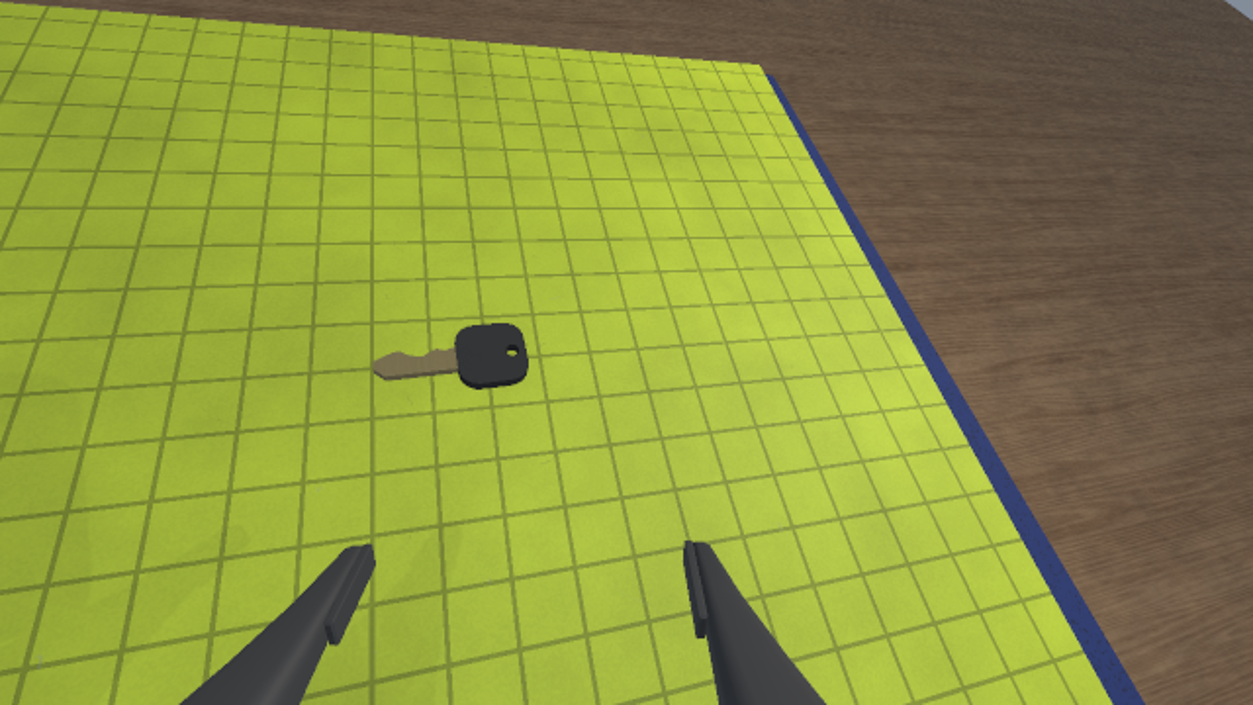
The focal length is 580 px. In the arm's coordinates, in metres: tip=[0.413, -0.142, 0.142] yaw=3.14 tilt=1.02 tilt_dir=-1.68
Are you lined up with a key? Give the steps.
Key: pixel (466, 359)
Spot straight below the gripper: (510, 621)
Offset right in the picture: about -0.019 m
Offset up in the picture: about 0.071 m
Picture right, in the arm's axes = (cos(yaw), sin(yaw)) = (cos(3.14), sin(3.14)) = (-1.000, 0.002)
Picture up, in the arm's axes = (-sin(yaw), cos(yaw)) = (-0.002, -1.000)
Move = offset right * picture right + offset up * picture up = -0.019 * (-1.000, 0.002) + 0.071 * (-0.002, -1.000) = (0.019, -0.071) m
Goal = tip + move = (0.413, -0.142) + (0.019, -0.071) = (0.432, -0.213) m
Length of the move = sqrt(0.019^2 + (-0.071)^2) = 0.073 m
Lined up (within 0.02 m)? 0.073 >= 0.02, so no
